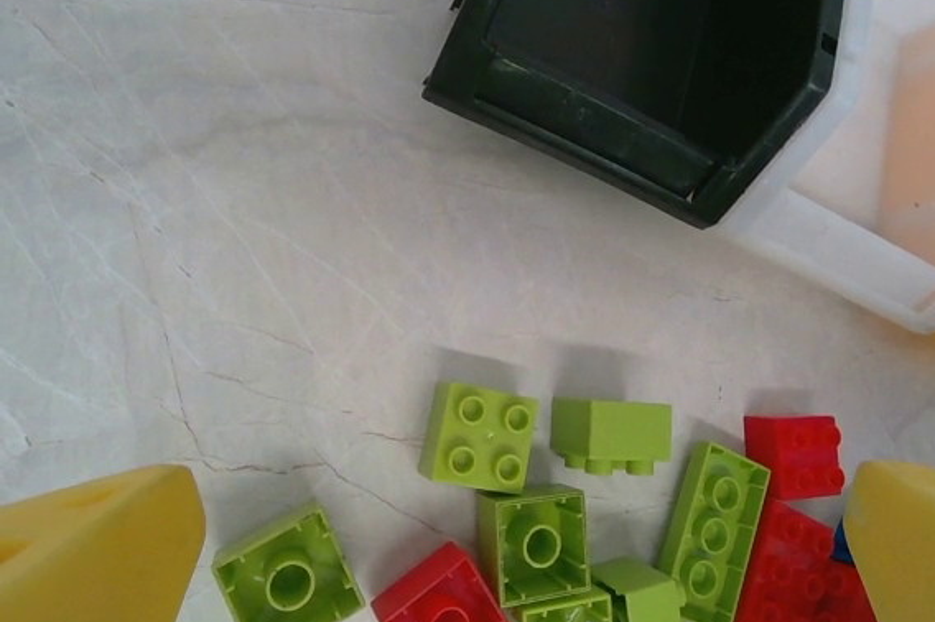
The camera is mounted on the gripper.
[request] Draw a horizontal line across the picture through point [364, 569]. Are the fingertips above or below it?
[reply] Above
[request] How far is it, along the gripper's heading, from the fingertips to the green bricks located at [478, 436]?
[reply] Around 9 centimeters
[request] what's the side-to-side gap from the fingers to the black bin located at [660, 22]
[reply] 6 centimeters to the right
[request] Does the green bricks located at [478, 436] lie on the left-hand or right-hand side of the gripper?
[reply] Left
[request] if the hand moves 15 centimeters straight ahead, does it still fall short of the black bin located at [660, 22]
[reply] Yes
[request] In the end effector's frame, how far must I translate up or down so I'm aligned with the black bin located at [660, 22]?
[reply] 4 centimeters up
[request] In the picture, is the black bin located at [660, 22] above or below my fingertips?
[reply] Above
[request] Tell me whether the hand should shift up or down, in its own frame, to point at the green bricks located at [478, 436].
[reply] Down
